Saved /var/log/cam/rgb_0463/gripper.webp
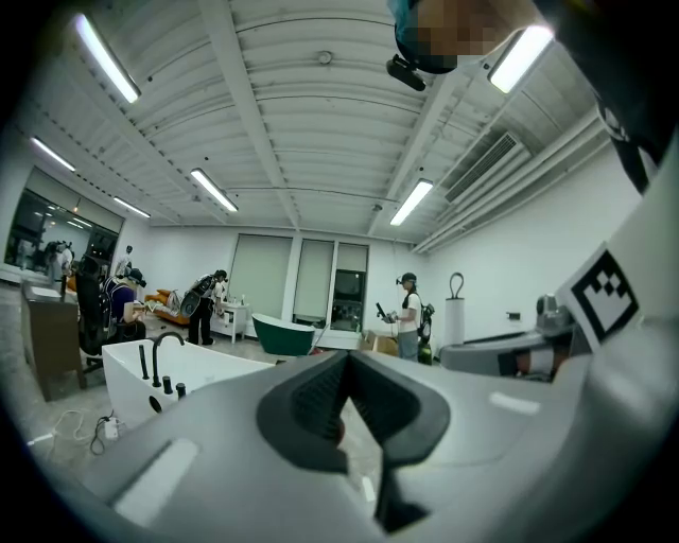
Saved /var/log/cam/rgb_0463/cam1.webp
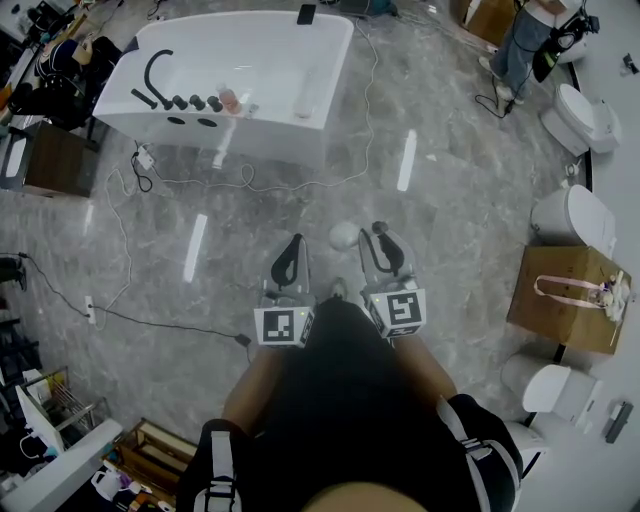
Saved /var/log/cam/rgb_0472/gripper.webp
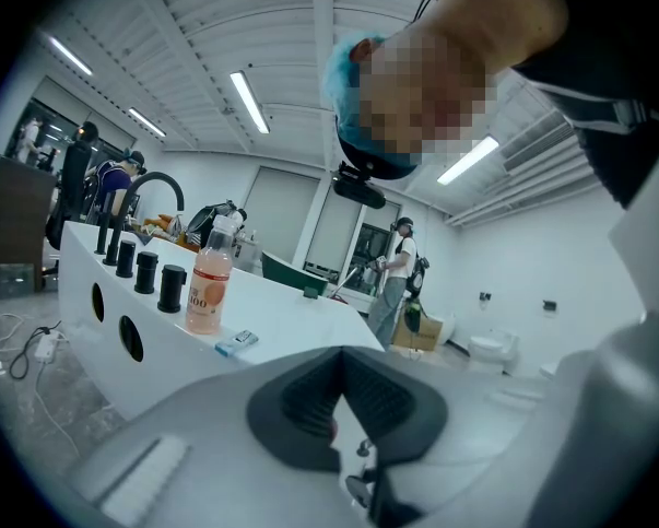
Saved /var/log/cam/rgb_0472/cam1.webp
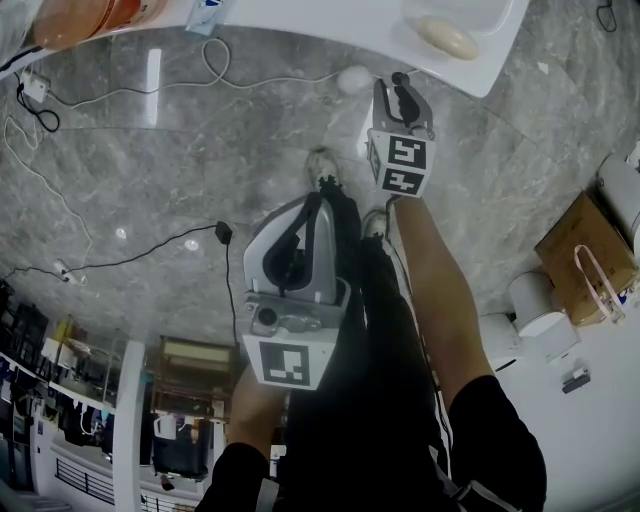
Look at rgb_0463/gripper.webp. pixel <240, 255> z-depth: 3.54 m
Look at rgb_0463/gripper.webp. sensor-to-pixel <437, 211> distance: 2.55 m
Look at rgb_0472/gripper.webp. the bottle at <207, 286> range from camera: 0.22 m
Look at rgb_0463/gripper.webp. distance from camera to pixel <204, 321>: 2.08 m
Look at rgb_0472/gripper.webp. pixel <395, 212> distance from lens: 3.36 m
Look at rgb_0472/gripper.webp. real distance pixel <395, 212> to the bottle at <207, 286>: 3.71 m
